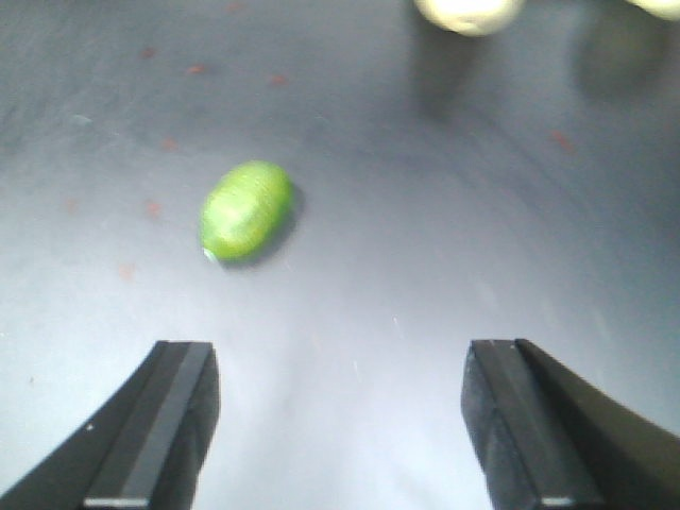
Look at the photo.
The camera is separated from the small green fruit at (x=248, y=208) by 0.371 meters.
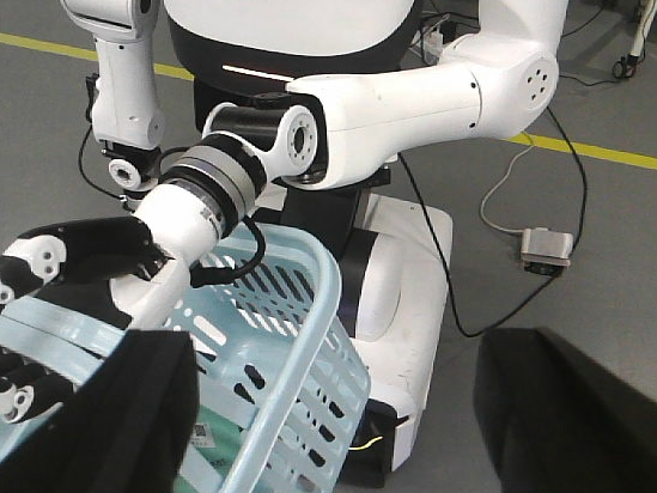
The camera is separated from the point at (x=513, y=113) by 0.560 meters.
